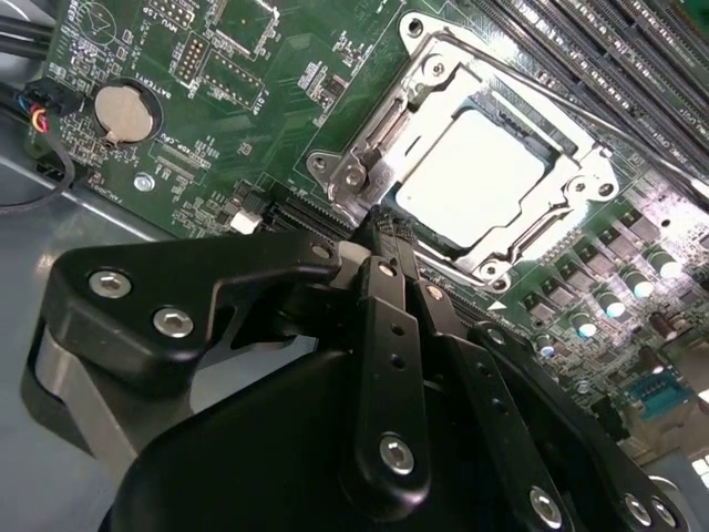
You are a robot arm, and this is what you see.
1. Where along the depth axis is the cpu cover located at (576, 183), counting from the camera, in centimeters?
15.9 cm
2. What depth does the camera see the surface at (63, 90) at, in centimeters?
15.0 cm
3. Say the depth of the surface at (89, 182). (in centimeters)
17.3 cm
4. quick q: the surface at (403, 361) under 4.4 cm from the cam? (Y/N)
N
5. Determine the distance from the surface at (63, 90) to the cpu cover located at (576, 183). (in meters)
0.184 m
